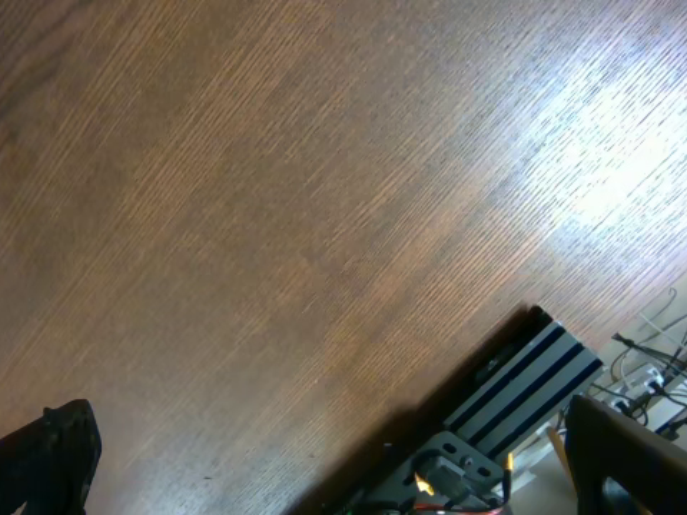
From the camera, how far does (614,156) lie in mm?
290

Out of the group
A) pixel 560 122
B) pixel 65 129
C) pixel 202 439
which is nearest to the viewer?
pixel 65 129

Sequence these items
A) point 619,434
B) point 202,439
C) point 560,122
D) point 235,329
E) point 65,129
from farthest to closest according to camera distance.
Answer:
1. point 202,439
2. point 235,329
3. point 560,122
4. point 65,129
5. point 619,434

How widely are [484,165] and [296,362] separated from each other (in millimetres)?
178

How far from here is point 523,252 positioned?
30.9 centimetres

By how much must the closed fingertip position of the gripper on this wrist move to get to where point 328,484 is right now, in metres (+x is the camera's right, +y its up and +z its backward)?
(-0.007, -0.144, -0.271)

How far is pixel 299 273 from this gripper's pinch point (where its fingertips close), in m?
0.206

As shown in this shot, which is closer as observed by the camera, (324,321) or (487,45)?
(487,45)

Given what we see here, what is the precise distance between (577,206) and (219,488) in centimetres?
32.8

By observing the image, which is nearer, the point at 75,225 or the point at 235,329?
the point at 75,225

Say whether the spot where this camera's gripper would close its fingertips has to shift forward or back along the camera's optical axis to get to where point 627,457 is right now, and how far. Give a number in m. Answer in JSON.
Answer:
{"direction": "back", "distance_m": 0.017}

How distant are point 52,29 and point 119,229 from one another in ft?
0.373

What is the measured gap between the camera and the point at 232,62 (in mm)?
251

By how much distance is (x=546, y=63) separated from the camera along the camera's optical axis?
0.876ft

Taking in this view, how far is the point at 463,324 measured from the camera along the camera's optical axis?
1.063 ft

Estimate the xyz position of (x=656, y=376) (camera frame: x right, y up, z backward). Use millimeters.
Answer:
(883, -338, -1349)

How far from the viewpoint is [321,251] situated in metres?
0.295

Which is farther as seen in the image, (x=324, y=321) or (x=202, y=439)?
(x=202, y=439)

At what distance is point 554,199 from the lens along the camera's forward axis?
0.297m

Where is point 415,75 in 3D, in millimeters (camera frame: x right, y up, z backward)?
(40, 103, -262)

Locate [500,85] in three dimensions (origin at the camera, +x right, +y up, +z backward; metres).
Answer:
(0.089, 0.099, -0.269)

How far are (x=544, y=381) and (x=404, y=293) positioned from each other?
120 mm

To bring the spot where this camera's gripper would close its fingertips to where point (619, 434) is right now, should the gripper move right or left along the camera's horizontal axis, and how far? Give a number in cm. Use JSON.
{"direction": "right", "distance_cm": 5.1}

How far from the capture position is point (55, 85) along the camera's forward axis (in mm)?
247

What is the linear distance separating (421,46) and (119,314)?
24.8 cm

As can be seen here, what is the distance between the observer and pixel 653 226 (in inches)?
12.26

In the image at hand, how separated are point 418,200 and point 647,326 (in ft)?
4.327
